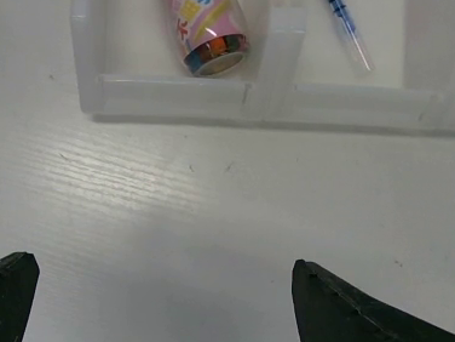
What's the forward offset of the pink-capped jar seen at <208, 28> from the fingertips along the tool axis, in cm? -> Roughly 19.1 cm
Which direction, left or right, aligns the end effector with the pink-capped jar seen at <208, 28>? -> Right
